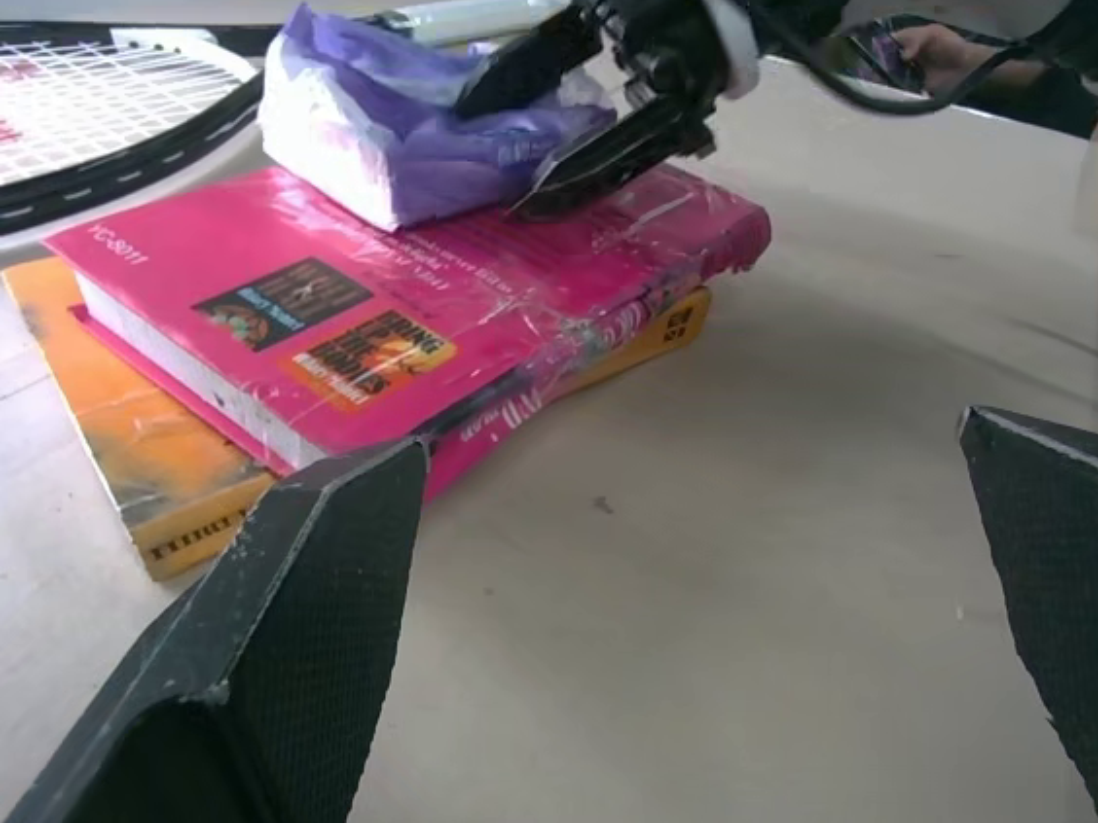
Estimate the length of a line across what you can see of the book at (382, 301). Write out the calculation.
Real span ~ 25.0 cm
Opposite edges: (114, 350), (767, 232)
Apparent span = sqrt((767 - 114)**2 + (350 - 232)**2) = 664 px
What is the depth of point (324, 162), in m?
0.290
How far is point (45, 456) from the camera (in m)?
0.238
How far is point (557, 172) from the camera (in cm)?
28.8
